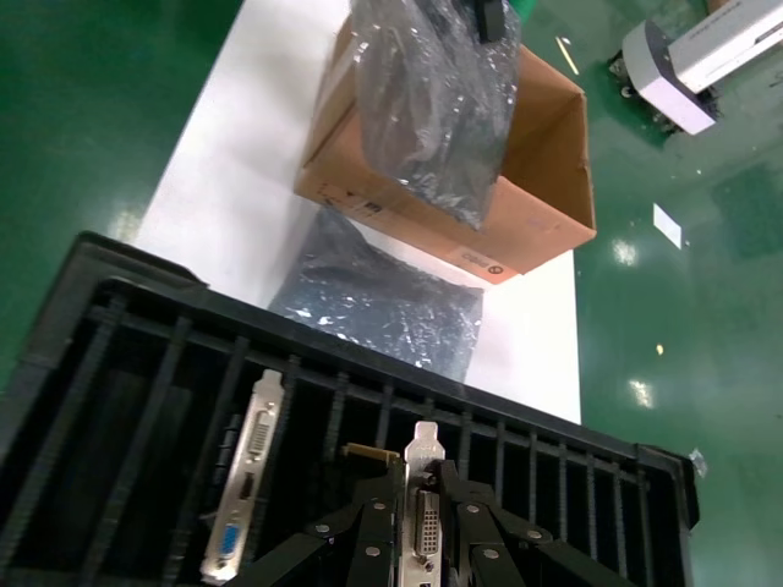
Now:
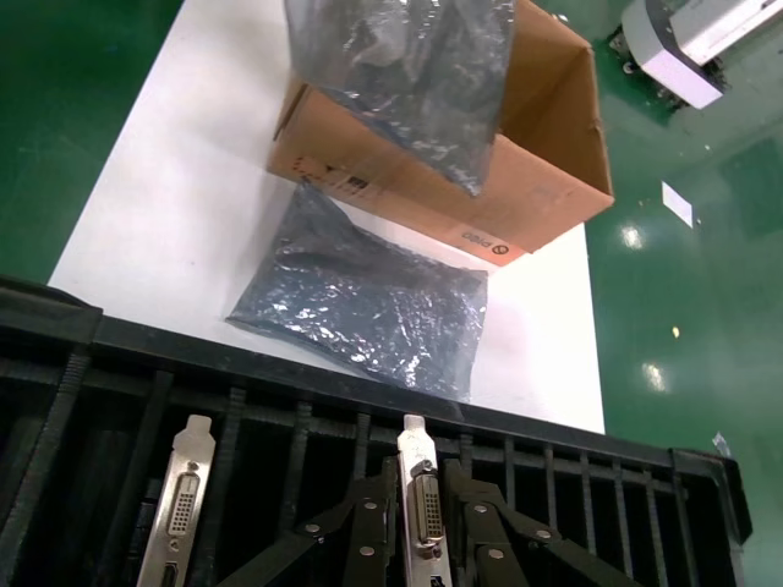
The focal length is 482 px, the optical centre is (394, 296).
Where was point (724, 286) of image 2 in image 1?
[709, 307]
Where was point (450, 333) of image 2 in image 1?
[448, 342]
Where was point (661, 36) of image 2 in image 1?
[659, 63]
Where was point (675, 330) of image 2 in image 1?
[659, 348]
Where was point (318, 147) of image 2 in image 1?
[342, 176]
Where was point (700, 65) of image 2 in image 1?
[695, 93]
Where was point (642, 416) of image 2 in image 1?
[624, 428]
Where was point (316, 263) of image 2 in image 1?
[335, 277]
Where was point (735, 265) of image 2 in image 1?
[721, 287]
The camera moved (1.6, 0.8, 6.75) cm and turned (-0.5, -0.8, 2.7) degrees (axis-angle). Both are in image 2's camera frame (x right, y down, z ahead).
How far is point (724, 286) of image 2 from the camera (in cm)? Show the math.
Same point in image 1: (709, 307)
Lens distortion: small
Without the rotation = (709, 307) rotated by (0.5, 0.8, -2.7) degrees = (719, 288)
Parallax in x = 719 - 724 = -5 px, too small to triangulate
Estimated depth ≈ 256.0 cm
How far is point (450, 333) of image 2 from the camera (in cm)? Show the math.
Same point in image 1: (448, 342)
Lens distortion: small
Without the rotation = (448, 342) rotated by (0.5, 0.8, -2.7) degrees = (457, 335)
Parallax in x = 457 - 450 = 7 px, too small to triangulate
Estimated depth ≈ 47.5 cm
